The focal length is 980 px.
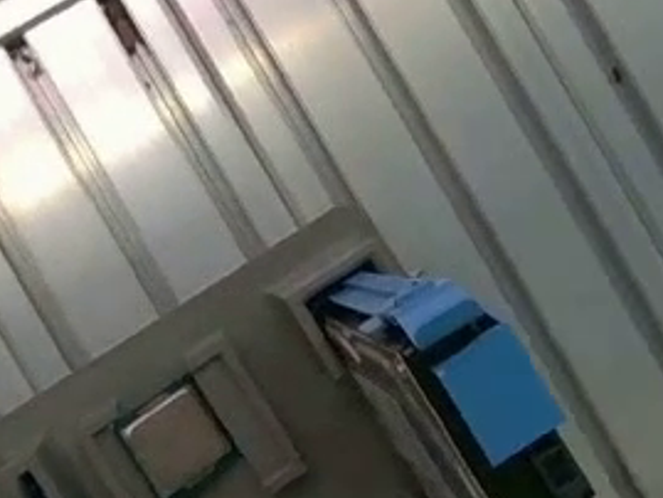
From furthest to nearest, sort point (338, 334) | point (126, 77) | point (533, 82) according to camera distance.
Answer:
1. point (533, 82)
2. point (126, 77)
3. point (338, 334)

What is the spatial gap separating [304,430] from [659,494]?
14.4cm

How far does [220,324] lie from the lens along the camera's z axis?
0.367 meters

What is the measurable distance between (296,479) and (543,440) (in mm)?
158

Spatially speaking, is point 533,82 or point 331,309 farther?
point 533,82

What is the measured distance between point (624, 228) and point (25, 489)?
0.250 meters

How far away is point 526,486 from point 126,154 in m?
0.206

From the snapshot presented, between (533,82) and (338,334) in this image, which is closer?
(338,334)

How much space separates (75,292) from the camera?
0.368m

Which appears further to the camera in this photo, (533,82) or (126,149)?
(533,82)

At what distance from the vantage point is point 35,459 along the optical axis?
1.105ft

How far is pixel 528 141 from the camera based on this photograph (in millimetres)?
398

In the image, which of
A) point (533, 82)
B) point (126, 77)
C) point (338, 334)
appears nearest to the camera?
point (338, 334)

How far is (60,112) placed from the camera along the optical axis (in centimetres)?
37.2

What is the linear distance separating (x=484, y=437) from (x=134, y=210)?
19.0 cm

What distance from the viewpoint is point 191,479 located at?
0.358 metres

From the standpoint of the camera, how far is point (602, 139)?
40.3cm

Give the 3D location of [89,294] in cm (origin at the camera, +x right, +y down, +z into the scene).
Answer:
(-9.3, 1.8, 36.9)

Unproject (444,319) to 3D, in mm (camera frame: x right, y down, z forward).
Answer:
(24, 15, 221)

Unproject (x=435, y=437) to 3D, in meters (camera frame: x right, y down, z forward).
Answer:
(0.024, 0.046, 0.246)

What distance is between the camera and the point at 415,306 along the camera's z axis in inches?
8.96

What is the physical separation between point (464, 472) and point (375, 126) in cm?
17.9

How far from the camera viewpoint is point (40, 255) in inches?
14.41
